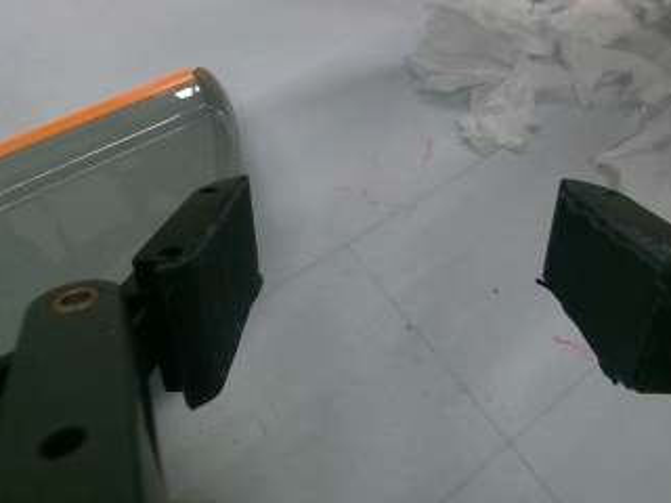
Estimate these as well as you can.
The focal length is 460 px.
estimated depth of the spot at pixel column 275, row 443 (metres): 0.146
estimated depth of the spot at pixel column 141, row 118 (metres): 0.225
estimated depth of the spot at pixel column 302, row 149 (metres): 0.209
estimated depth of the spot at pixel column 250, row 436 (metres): 0.148
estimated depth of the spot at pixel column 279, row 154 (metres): 0.210
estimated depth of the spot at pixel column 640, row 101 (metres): 0.203
